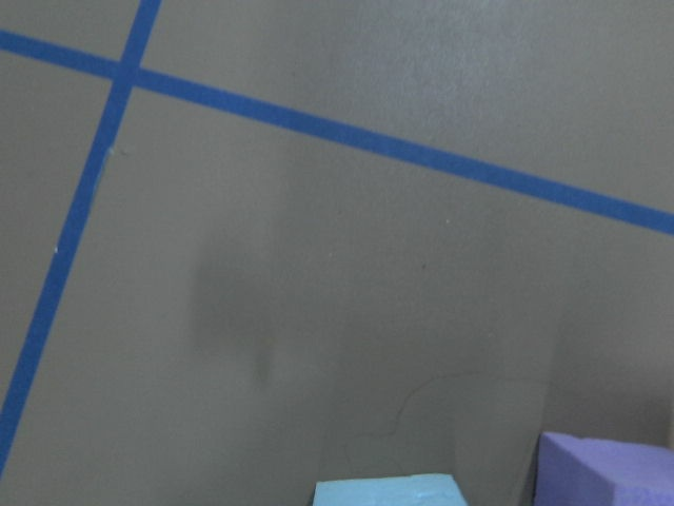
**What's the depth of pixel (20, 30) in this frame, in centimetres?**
The depth is 23 cm.

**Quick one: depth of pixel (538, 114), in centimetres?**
Around 23 cm.

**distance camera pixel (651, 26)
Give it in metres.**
It's about 0.23 m away.

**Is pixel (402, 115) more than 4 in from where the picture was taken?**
yep

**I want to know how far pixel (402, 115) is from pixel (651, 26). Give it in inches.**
It's about 5 in.

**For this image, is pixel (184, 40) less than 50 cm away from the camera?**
yep

